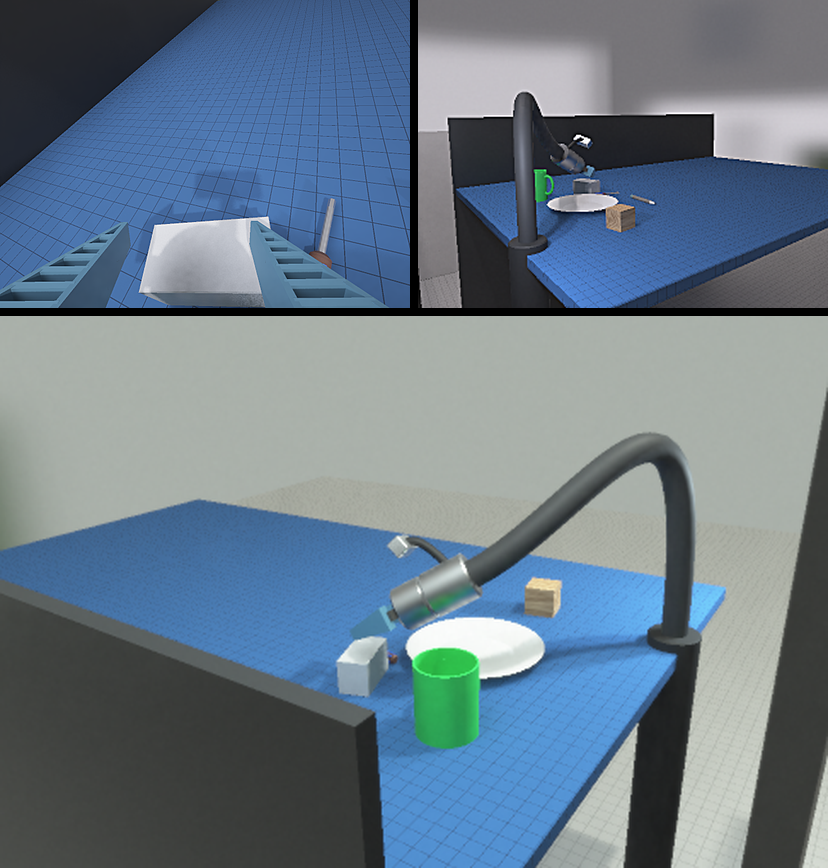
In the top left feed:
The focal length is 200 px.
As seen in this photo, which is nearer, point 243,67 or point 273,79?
point 273,79

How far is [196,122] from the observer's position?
36.6 cm

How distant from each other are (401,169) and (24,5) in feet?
2.208

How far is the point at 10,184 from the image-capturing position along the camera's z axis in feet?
1.270

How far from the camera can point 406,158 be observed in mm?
217

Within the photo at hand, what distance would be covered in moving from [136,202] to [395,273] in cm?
27.0

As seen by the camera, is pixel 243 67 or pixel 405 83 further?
pixel 243 67

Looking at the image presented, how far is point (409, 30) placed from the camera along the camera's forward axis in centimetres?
39.6

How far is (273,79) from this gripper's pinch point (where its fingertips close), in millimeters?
371

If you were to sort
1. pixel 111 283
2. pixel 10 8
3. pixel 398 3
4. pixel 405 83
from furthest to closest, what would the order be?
1. pixel 398 3
2. pixel 10 8
3. pixel 405 83
4. pixel 111 283

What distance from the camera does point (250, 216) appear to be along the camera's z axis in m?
0.217

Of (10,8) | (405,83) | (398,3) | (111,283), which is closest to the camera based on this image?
(111,283)

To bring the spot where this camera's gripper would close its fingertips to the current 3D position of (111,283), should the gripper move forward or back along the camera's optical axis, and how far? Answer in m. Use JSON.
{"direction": "back", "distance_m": 0.025}

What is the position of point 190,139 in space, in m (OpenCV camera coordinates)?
(-0.025, -0.023, 0.336)

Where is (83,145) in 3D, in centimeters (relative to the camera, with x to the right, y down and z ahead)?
(-25.3, -1.7, 41.5)

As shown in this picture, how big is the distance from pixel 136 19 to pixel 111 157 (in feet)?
1.735

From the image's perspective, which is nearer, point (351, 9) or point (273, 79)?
point (273, 79)

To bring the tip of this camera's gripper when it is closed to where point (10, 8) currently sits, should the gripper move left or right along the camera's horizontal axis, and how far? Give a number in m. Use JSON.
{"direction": "left", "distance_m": 0.361}

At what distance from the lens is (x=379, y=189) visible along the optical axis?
0.201 m

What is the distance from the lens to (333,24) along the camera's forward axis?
20.02 inches

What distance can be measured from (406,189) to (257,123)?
0.187m

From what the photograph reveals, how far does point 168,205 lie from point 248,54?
0.448 m

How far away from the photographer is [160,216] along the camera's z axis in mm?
248

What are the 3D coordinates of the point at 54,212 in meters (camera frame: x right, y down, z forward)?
(-0.228, 0.089, 0.301)

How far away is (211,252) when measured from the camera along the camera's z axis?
146 millimetres

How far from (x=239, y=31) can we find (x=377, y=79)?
47.7 centimetres

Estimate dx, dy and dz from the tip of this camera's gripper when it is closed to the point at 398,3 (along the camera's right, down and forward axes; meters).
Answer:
(0.492, -0.426, 0.369)
